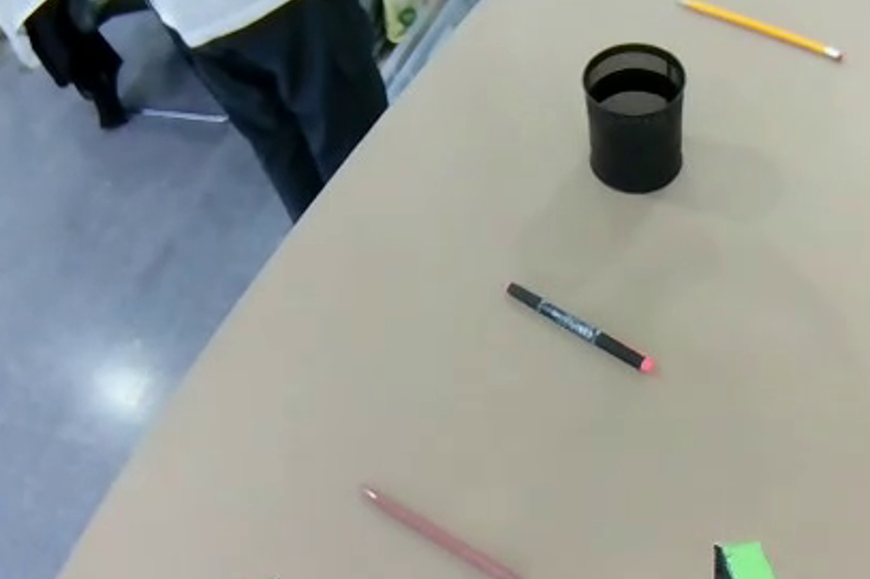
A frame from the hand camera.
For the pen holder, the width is 7.3 centimeters.
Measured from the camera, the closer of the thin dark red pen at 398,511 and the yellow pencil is the thin dark red pen.
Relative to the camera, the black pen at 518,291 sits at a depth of 62.3 centimeters.
